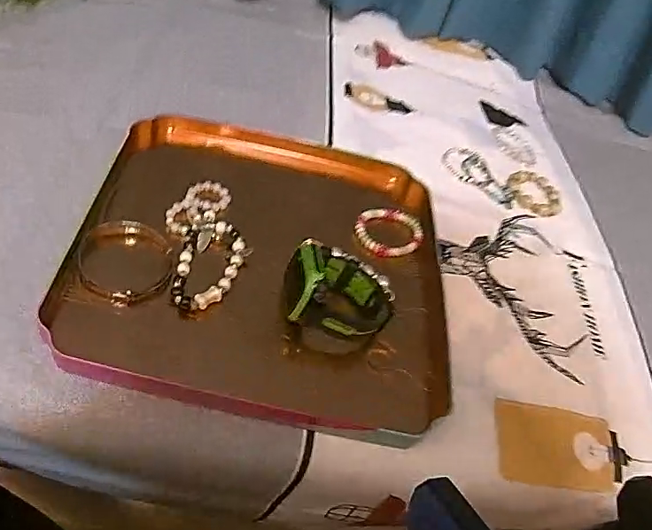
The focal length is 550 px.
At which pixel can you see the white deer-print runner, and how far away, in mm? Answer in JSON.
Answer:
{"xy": [537, 289], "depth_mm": 451}

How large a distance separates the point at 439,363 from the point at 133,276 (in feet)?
0.685

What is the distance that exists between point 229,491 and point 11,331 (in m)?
0.164

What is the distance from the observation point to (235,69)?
1.834 feet

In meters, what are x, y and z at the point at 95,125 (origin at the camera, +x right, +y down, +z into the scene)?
(-0.194, -0.126, 0.437)

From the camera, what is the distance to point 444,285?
0.417m

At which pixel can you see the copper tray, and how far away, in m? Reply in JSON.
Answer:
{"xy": [244, 137], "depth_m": 0.459}

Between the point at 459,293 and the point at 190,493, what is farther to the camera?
the point at 459,293

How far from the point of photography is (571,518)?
1.113 ft

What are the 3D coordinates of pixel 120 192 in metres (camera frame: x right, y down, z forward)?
(-0.153, -0.057, 0.389)

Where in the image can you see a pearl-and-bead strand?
(204, 248)

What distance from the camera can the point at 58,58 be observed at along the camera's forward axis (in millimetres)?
502

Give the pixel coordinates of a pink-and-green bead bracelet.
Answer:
(388,231)

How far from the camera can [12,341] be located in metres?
0.280

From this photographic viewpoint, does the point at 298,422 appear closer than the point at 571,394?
Yes

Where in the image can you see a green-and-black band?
(333, 299)

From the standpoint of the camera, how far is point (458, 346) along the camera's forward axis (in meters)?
0.378

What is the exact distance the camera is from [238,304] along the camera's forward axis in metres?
0.348

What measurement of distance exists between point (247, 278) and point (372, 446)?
13.8 centimetres

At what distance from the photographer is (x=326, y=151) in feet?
1.535

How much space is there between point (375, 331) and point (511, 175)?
0.311 meters

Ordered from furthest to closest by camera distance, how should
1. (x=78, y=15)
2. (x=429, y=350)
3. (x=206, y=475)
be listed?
(x=78, y=15), (x=429, y=350), (x=206, y=475)
